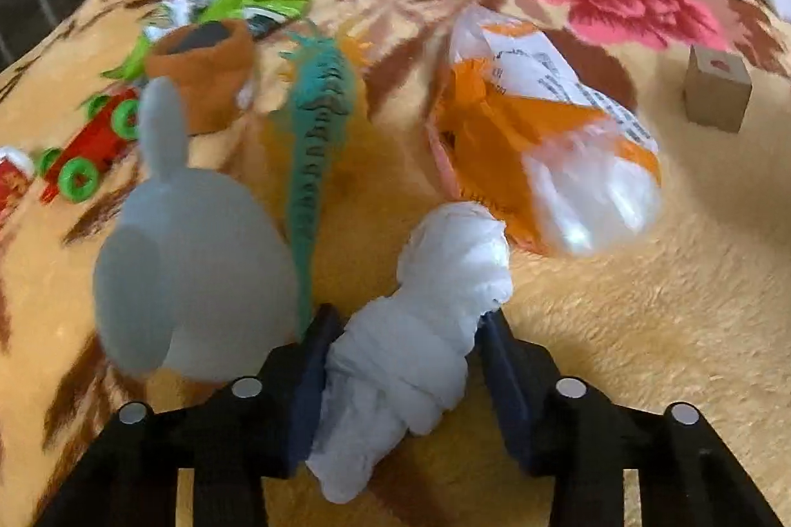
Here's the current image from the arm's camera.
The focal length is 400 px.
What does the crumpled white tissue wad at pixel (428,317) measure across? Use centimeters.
3.4

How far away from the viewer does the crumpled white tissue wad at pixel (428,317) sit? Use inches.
3.6

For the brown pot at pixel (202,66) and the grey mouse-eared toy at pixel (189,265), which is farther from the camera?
brown pot

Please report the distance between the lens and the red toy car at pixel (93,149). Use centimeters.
13.7

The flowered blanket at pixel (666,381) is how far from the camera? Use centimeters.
9.5

